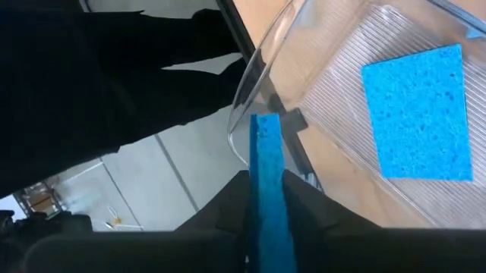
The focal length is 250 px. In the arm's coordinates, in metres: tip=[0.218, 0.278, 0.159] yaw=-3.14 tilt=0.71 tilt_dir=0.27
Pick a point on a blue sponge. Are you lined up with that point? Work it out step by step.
Blue sponge: at (265, 163)
Spot straight below the gripper: (365, 90)
Offset right in the picture: about 0.004 m
Offset up in the picture: about 0.013 m (as if seen from straight overhead; perspective puts the point's pixel below the landing spot)
Picture right, in the arm's axes = (cos(yaw), sin(yaw)) = (cos(-3.14), sin(-3.14)) = (-1.000, -0.002)
Picture up, in the arm's axes = (-sin(yaw), cos(yaw)) = (0.002, -1.000)
Move = offset right * picture right + offset up * picture up = 0.004 * (-1.000, -0.002) + 0.013 * (0.002, -1.000) = (-0.004, -0.013) m
New position = tip + move = (0.218, 0.278) + (-0.004, -0.013) = (0.214, 0.265) m
Length of the move = sqrt((-0.004)^2 + (-0.013)^2) = 0.014 m
Lined up (within 0.02 m)? 0.014 < 0.02, so yes
